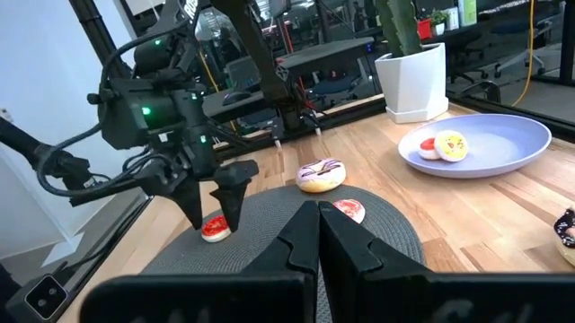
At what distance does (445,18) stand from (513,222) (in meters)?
2.376

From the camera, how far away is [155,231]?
1.699 ft

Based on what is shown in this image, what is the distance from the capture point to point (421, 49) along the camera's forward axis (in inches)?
23.81

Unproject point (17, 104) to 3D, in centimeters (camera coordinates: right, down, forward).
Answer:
(-219.8, -46.6, 231.4)

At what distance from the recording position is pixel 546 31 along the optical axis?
10.637ft

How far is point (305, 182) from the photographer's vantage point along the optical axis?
1.539ft

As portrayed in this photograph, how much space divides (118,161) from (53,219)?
727 millimetres

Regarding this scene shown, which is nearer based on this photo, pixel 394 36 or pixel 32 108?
pixel 394 36

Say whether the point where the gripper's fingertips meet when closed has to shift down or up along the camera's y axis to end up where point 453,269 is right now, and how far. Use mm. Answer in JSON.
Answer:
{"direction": "down", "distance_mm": 82}

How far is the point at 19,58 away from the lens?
2351 millimetres

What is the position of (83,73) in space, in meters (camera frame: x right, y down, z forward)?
(-1.986, -0.850, 2.744)

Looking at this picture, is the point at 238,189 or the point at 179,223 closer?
the point at 238,189

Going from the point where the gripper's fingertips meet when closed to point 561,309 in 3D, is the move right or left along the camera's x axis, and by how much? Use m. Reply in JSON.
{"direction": "right", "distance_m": 0.023}

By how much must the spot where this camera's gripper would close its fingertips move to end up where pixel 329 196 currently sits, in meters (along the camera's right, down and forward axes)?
(0.046, 0.033, 0.344)

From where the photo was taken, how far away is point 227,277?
0.035m

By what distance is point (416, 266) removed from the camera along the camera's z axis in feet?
0.197

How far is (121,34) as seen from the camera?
10.144 feet

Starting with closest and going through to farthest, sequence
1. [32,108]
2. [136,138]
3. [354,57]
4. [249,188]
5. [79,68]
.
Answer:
[136,138] → [249,188] → [354,57] → [32,108] → [79,68]

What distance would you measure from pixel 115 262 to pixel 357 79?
2.905m

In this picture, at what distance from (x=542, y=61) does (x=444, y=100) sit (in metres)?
3.532

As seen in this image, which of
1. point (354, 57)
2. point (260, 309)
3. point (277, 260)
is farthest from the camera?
point (354, 57)

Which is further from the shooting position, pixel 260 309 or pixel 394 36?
pixel 394 36

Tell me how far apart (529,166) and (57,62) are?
3.367m

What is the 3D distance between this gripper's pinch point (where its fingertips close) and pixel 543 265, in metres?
0.260

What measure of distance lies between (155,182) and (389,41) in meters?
0.537

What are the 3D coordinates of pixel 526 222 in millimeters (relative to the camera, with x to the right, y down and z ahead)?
(241, 61, 298)

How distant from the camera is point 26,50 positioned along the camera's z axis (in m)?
2.389
